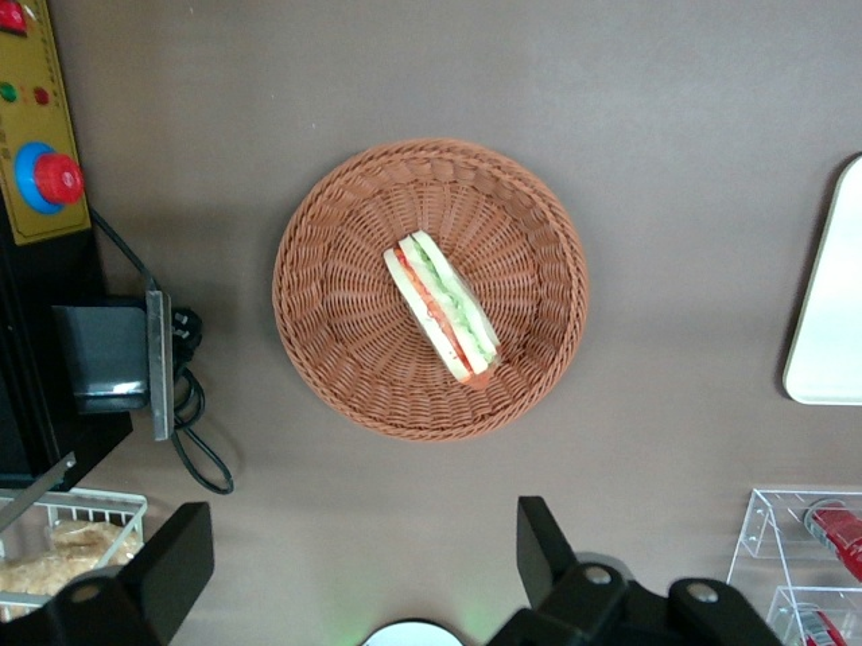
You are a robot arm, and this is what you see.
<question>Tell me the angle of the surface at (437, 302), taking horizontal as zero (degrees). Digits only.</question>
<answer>44</answer>
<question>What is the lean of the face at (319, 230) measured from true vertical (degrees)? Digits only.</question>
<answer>29</answer>
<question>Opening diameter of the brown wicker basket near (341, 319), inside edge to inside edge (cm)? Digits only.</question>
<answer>28</answer>
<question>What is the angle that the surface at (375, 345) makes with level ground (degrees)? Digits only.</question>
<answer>2</answer>
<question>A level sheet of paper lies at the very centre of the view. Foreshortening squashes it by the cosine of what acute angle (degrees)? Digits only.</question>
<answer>19</answer>
